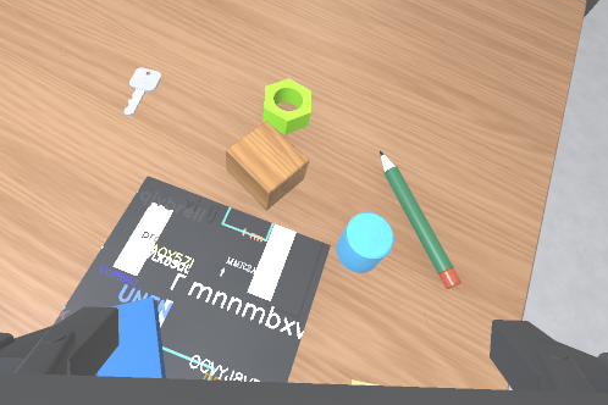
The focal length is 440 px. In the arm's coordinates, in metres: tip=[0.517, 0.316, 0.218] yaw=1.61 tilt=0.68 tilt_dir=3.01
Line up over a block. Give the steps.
Block: pixel (137, 343)
Going straight down, the gripper lands at: (264, 380)
Error right in the image ~ -0.073 m
Error up in the image ~ 0.014 m
Image right, in the arm's axes = (cos(yaw), sin(yaw)) = (cos(1.61), sin(1.61)) = (-0.039, 0.999)
Image up, in the arm's axes = (-sin(yaw), cos(yaw)) = (-0.999, -0.039)
Move = error right * image right + error up * image up = -0.073 * (-0.039, 0.999) + 0.014 * (-0.999, -0.039) = (-0.011, -0.073) m
Goal = tip + move = (0.517, 0.316) + (-0.011, -0.073) = (0.506, 0.243) m
Distance to move = sqrt((-0.011)**2 + (-0.073)**2) = 0.074 m
Lined up to begin with (within 0.02 m)? 0.074 >= 0.02, so no
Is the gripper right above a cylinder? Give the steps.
Cylinder: pixel (365, 242)
Going straight down, the gripper lands at: (264, 380)
Error right in the image ~ 0.058 m
Error up in the image ~ 0.080 m
Image right, in the arm's axes = (cos(yaw), sin(yaw)) = (cos(1.61), sin(1.61)) = (-0.039, 0.999)
Image up, in the arm's axes = (-sin(yaw), cos(yaw)) = (-0.999, -0.039)
Move = error right * image right + error up * image up = 0.058 * (-0.039, 0.999) + 0.080 * (-0.999, -0.039) = (-0.082, 0.055) m
Goal = tip + move = (0.517, 0.316) + (-0.082, 0.055) = (0.435, 0.371) m
Distance to move = sqrt((-0.082)**2 + 0.055**2) = 0.099 m
Lined up (within 0.02 m)? 0.099 >= 0.02, so no
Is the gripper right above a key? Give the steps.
Key: pixel (142, 87)
Going straight down, the gripper lands at: (264, 380)
Error right in the image ~ -0.118 m
Error up in the image ~ 0.213 m
Image right, in the arm's axes = (cos(yaw), sin(yaw)) = (cos(1.61), sin(1.61)) = (-0.039, 0.999)
Image up, in the arm's axes = (-sin(yaw), cos(yaw)) = (-0.999, -0.039)
Move = error right * image right + error up * image up = -0.118 * (-0.039, 0.999) + 0.213 * (-0.999, -0.039) = (-0.208, -0.126) m
Goal = tip + move = (0.517, 0.316) + (-0.208, -0.126) = (0.309, 0.190) m
Distance to move = sqrt((-0.208)**2 + (-0.126)**2) = 0.243 m
Lined up (within 0.02 m)? 0.243 >= 0.02, so no
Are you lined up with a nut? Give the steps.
Nut: pixel (289, 96)
Going straight down, the gripper lands at: (264, 380)
Error right in the image ~ 0.006 m
Error up in the image ~ 0.215 m
Image right, in the arm's axes = (cos(yaw), sin(yaw)) = (cos(1.61), sin(1.61)) = (-0.039, 0.999)
Image up, in the arm's axes = (-sin(yaw), cos(yaw)) = (-0.999, -0.039)
Move = error right * image right + error up * image up = 0.006 * (-0.039, 0.999) + 0.215 * (-0.999, -0.039) = (-0.215, -0.002) m
Goal = tip + move = (0.517, 0.316) + (-0.215, -0.002) = (0.302, 0.314) m
Distance to move = sqrt((-0.215)**2 + (-0.002)**2) = 0.215 m
Lined up (within 0.02 m)? 0.215 >= 0.02, so no
